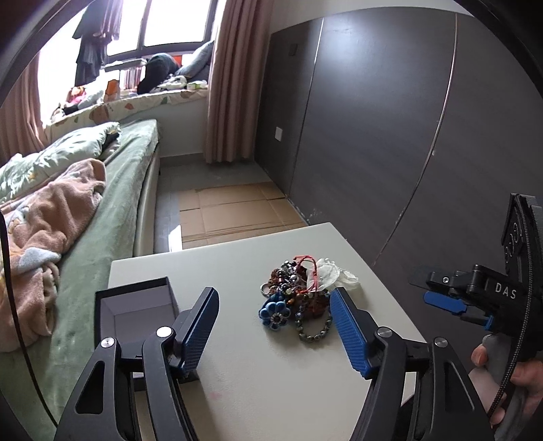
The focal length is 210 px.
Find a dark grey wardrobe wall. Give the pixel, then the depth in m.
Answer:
(373,118), 0.621 m

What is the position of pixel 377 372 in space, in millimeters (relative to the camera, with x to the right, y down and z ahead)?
(40, 52, 60)

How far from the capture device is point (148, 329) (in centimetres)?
21.5

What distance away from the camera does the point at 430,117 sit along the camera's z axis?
416 millimetres

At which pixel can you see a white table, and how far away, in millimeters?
(237, 356), 220 millimeters

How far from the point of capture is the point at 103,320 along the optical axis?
171 millimetres

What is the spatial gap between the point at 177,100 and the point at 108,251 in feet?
4.761

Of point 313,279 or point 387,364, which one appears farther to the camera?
point 313,279

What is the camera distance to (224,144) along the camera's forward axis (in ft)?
4.930

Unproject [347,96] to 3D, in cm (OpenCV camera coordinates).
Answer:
(31.2, -58.6, 69.8)

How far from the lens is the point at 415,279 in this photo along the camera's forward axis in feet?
0.469

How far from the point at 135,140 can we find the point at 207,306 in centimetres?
106.2

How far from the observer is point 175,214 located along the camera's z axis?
1.107 metres

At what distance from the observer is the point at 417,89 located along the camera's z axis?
16.27 inches

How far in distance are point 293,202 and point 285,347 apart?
3.665 feet

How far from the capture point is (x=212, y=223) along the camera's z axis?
3.578 feet

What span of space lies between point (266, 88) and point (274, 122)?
0.345m

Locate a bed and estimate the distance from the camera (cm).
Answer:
(112, 189), 44.5 cm

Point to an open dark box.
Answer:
(135, 311)

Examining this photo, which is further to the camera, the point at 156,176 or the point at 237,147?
the point at 237,147

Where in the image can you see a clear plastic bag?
(334,273)

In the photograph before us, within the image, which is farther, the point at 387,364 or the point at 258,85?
the point at 258,85
